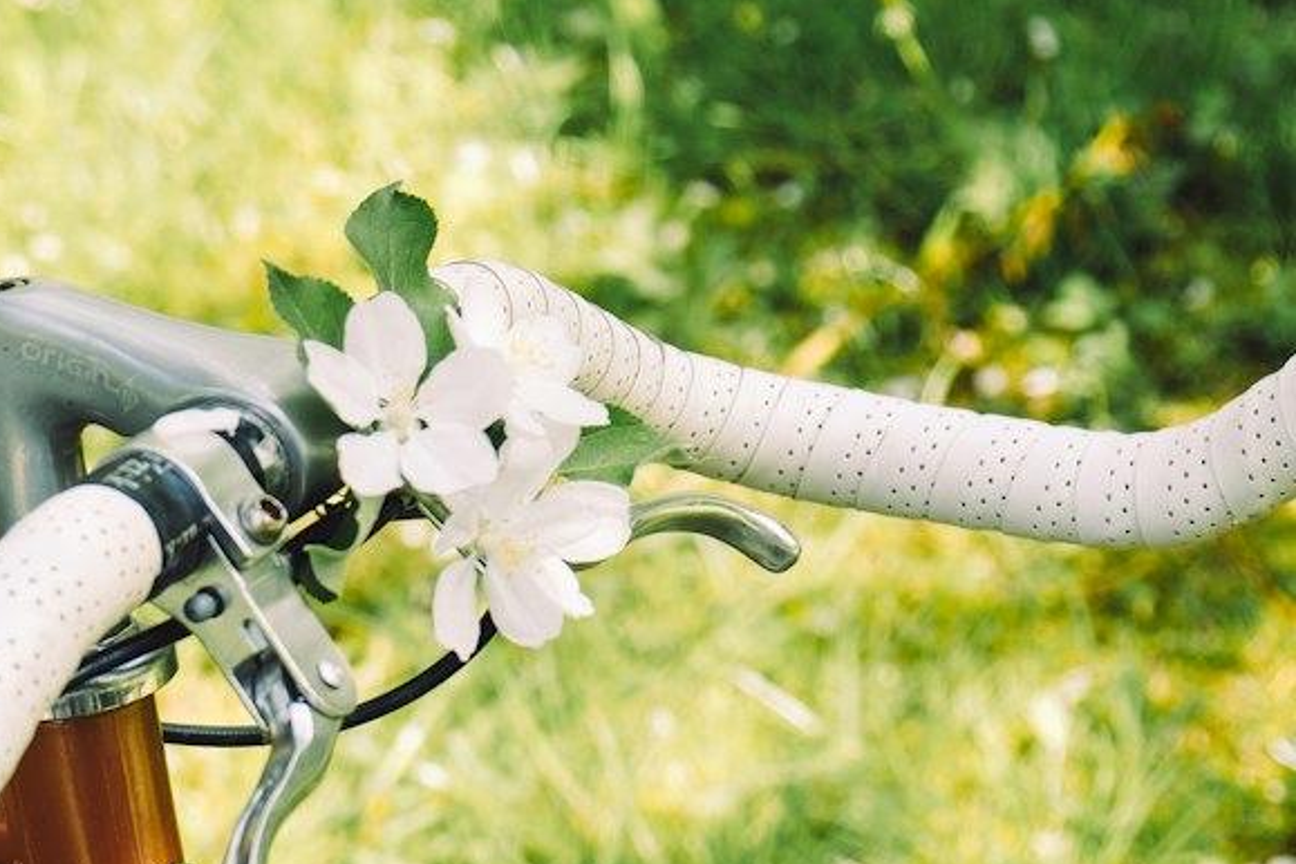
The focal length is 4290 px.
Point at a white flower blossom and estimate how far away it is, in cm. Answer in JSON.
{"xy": [408, 406], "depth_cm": 80.0}
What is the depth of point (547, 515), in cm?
81.3
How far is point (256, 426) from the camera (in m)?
0.80
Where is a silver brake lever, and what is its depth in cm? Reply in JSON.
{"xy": [256, 668], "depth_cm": 79.2}
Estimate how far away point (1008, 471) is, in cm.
88.7
